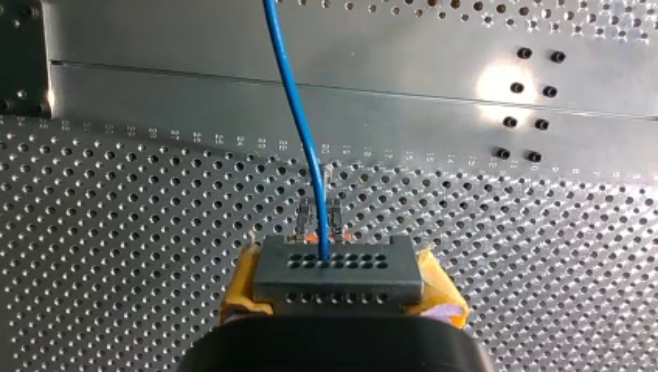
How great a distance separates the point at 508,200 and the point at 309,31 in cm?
24.6

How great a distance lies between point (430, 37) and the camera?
410 millimetres

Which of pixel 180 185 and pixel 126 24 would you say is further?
pixel 180 185

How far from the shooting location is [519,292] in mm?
488

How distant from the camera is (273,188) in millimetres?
450

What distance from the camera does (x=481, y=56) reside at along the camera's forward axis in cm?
41.5

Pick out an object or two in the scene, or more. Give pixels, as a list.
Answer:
- grey connector [337,272]
- clip post [320,213]
- cable [300,117]

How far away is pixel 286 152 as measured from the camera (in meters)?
0.439

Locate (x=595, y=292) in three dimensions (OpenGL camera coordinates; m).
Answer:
(0.275, -0.097, -0.488)

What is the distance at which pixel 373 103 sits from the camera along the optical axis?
0.426 meters

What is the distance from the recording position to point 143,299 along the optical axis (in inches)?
19.17

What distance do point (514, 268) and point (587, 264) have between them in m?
0.074

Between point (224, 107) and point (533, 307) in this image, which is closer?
point (224, 107)

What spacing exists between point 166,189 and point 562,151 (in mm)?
378

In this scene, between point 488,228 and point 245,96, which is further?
point 488,228

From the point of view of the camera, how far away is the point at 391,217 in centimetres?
46.0

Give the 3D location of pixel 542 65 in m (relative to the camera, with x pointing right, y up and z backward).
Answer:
(0.188, 0.119, -0.418)

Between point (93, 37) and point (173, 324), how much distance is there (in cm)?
28.9
